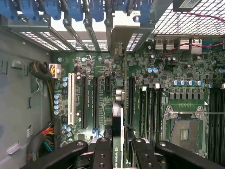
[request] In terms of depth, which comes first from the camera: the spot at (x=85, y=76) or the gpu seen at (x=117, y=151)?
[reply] Looking at the spot at (x=85, y=76) and the gpu seen at (x=117, y=151), the camera sits closer to the gpu seen at (x=117, y=151).
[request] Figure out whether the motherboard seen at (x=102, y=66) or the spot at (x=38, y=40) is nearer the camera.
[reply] In this photo, of the spot at (x=38, y=40) and the motherboard seen at (x=102, y=66), the one closer to the camera is the spot at (x=38, y=40).
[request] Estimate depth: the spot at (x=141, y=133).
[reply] The estimated depth of the spot at (x=141, y=133) from the camera is 243 millimeters.
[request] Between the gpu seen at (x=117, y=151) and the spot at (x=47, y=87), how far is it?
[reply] As the crow flies, the spot at (x=47, y=87) to the gpu seen at (x=117, y=151) is 167 millimeters.
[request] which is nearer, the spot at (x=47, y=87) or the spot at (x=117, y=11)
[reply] Of the spot at (x=117, y=11) and the spot at (x=47, y=87), the one nearer the lens is the spot at (x=117, y=11).
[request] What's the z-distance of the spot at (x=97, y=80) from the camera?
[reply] In camera coordinates, the spot at (x=97, y=80) has a depth of 240 millimeters.
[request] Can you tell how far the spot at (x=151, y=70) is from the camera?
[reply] The spot at (x=151, y=70) is at a depth of 233 millimeters.
